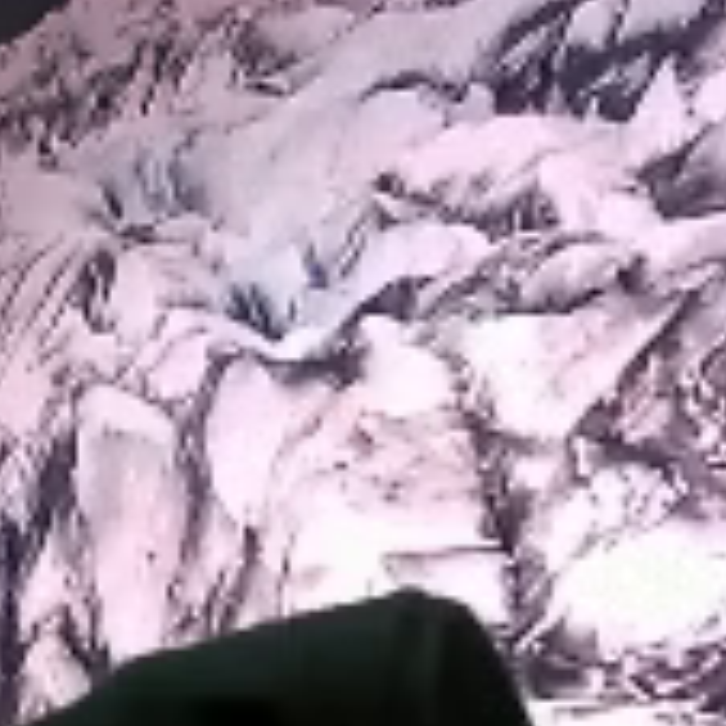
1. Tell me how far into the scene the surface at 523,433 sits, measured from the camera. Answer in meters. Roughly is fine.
about 0.28 m
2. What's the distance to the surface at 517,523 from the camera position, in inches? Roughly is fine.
about 11 in
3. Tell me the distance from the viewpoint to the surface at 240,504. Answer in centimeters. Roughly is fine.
about 30 cm
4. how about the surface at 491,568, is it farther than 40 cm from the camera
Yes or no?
no
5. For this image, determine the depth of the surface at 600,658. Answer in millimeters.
about 262 mm
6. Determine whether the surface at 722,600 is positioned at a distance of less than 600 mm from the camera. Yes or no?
yes
